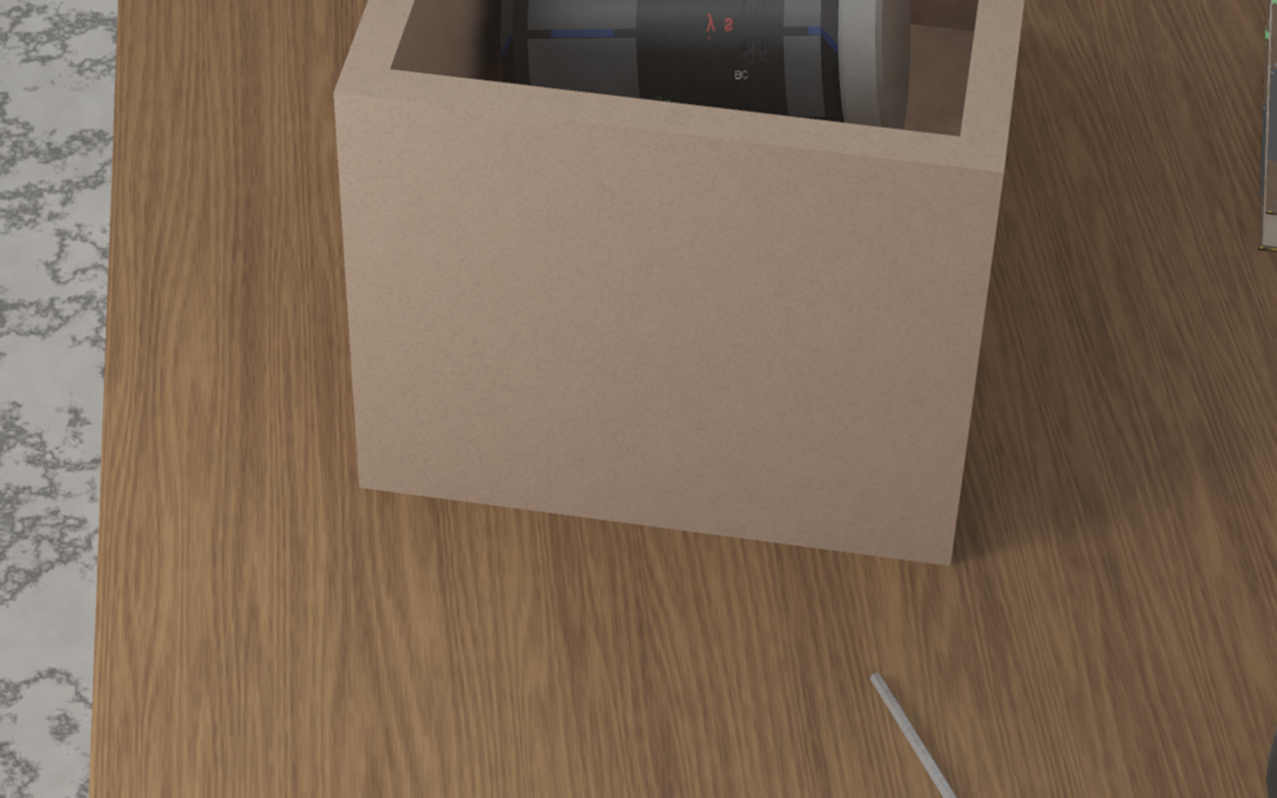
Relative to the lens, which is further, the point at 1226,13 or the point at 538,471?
the point at 1226,13

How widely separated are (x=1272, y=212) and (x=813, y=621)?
255mm

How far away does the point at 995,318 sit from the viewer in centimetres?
108.7

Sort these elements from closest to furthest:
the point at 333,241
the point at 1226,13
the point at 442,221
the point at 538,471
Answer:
the point at 442,221 → the point at 538,471 → the point at 333,241 → the point at 1226,13

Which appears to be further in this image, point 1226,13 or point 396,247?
point 1226,13

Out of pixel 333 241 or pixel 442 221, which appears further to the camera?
pixel 333 241

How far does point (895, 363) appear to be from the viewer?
0.94 metres

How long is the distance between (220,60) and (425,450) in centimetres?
25.3

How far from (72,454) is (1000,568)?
1.01 meters

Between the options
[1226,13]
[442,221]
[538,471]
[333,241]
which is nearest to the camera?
[442,221]

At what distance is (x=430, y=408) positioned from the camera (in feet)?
3.24

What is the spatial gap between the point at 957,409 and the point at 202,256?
1.002 feet

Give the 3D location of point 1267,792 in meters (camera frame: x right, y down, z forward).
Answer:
(0.193, 0.121, 0.930)

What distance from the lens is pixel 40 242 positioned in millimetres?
2029

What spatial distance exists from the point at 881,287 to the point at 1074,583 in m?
0.14

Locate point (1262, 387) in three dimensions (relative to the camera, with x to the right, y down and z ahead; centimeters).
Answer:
(22.0, -0.4, 106.4)

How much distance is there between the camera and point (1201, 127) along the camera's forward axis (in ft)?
3.83

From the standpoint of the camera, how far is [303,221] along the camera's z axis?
3.663 ft

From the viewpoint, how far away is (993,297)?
3.591 feet

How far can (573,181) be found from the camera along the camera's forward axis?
35.84 inches

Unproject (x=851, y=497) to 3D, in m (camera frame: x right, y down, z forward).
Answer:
(0.069, 0.032, 0.985)

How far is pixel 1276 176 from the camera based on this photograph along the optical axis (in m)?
1.12

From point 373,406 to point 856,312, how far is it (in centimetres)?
16.9
